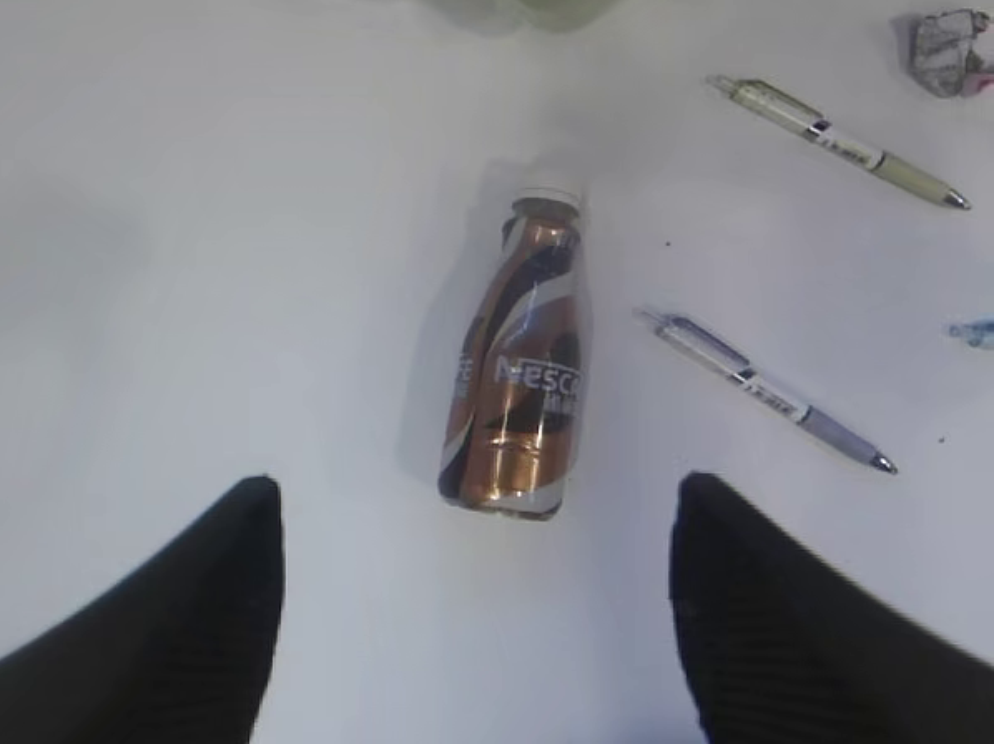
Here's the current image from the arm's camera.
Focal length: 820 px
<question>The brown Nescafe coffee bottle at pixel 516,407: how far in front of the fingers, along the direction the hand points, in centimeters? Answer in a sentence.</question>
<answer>The remaining forward travel before the fingers are even with the brown Nescafe coffee bottle at pixel 516,407 is 21.5 centimeters.</answer>
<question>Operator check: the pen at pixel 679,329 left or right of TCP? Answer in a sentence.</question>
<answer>To bring the tool in line with the pen at pixel 679,329, nudge it right.</answer>
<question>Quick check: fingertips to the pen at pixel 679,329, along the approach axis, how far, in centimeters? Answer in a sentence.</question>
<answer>The axial distance from the jaws to the pen at pixel 679,329 is 28.2 centimeters.</answer>
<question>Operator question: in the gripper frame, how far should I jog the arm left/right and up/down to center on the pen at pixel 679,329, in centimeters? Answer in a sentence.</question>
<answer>In the gripper's own frame, pointing the fingers straight at the pen at pixel 679,329 calls for a shift of 10.4 centimeters right and 8.1 centimeters down.</answer>
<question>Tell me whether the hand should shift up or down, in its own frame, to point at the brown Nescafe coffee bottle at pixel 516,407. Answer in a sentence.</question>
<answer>In the gripper's frame, the vertical direction toward the brown Nescafe coffee bottle at pixel 516,407 is down.</answer>
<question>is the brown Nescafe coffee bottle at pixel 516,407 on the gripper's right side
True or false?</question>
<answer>True.</answer>
